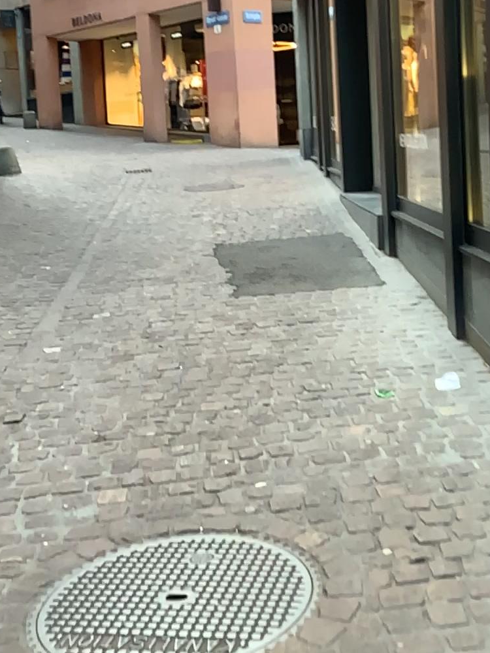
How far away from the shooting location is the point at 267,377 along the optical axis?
176 inches

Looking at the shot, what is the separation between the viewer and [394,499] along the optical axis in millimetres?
3138

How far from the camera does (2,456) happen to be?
3.80 metres

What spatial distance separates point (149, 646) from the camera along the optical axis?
250 centimetres

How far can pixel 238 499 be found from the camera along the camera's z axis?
326 centimetres

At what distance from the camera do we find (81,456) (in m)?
3.74

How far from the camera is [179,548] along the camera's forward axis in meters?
2.98

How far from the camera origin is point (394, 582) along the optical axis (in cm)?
266

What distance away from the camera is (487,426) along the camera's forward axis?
12.1ft
